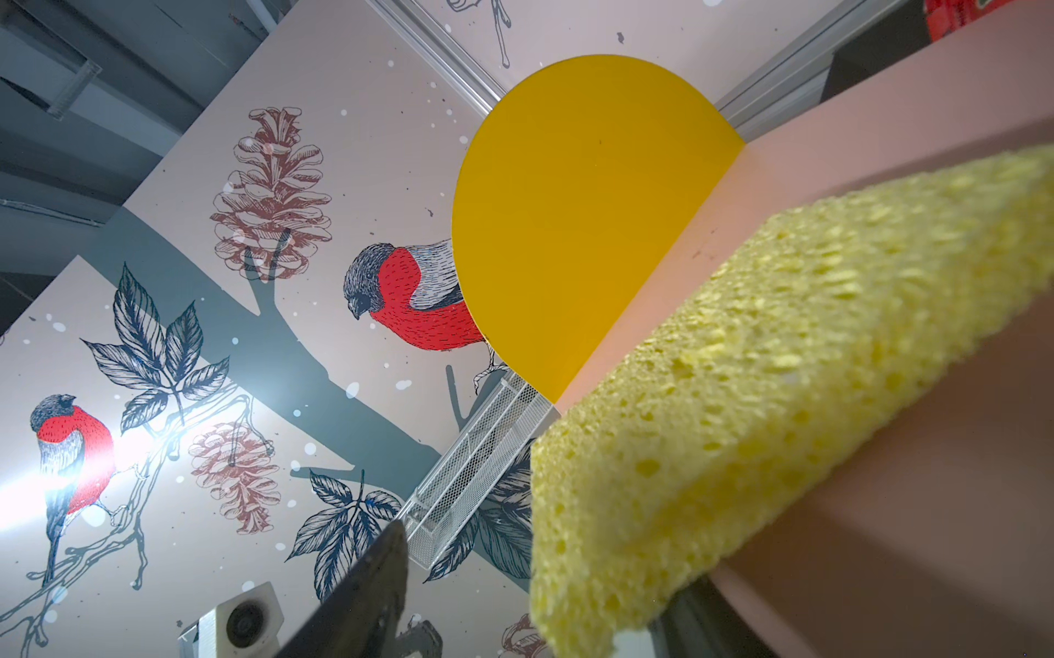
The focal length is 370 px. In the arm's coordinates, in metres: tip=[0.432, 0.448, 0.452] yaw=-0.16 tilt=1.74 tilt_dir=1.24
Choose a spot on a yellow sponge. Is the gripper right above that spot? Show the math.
Yellow sponge: at (869, 286)
Where the gripper would land: (525, 538)
Gap right in the picture ≈ 0.095 m
Gap up in the picture ≈ -0.001 m
Picture right, in the arm's axes = (cos(yaw), sin(yaw)) = (cos(-0.16), sin(-0.16)) = (0.987, -0.159)
Picture up, in the arm's axes = (-sin(yaw), cos(yaw)) = (0.159, 0.987)
Move = gap right · picture right + gap up · picture up = 0.095 · (0.987, -0.159) + (-0.001) · (0.159, 0.987) = (0.094, -0.016) m
New position = tip + move = (0.432, 0.448) + (0.094, -0.016) = (0.526, 0.432) m
Distance to move = √(0.094² + (-0.016)²) = 0.095 m
Lined up (within 0.02 m)? 0.095 ≥ 0.02, so no
